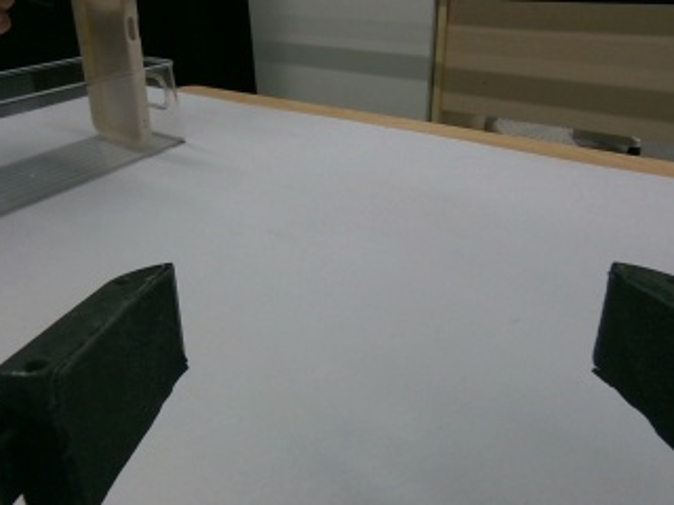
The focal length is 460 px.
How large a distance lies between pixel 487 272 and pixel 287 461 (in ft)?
0.492

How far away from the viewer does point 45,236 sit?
0.990ft

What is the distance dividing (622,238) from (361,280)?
16.6cm

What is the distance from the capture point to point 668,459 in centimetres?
15.8

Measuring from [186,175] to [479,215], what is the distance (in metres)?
0.232

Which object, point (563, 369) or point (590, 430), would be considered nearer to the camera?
point (590, 430)

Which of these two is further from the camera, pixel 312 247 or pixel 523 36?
pixel 523 36

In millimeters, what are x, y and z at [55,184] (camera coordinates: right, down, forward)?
(-217, -53, 358)

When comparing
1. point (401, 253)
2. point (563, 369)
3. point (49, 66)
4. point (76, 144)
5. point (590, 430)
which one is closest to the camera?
point (590, 430)

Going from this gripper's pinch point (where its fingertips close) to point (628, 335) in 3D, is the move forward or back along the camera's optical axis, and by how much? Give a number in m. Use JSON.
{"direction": "back", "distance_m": 0.028}

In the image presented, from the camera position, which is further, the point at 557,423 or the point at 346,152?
the point at 346,152

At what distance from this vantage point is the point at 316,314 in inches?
9.07

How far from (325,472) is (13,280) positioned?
21.4 cm

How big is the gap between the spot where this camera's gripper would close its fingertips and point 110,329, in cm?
6.3

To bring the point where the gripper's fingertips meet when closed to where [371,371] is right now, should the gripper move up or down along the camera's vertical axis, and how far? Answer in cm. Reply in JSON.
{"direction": "down", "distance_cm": 4.5}

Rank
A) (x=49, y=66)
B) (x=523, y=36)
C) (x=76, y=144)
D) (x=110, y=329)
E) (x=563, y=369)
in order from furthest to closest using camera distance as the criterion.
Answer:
(x=523, y=36), (x=49, y=66), (x=76, y=144), (x=563, y=369), (x=110, y=329)

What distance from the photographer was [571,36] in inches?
47.78

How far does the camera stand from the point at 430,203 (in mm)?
324

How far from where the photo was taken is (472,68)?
1.403 metres

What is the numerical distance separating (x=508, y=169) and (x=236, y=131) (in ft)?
0.871

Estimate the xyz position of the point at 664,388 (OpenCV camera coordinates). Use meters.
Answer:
(0.056, 0.023, 0.077)

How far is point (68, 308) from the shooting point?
238 millimetres

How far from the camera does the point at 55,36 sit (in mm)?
1067

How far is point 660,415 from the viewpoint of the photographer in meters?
0.078

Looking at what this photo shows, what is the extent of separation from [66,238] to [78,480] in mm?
278

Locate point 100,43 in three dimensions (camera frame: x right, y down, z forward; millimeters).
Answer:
(-197, -174, 383)

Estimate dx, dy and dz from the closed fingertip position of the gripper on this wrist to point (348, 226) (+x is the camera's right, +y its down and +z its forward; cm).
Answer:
(-0.4, -2.4, 18.9)
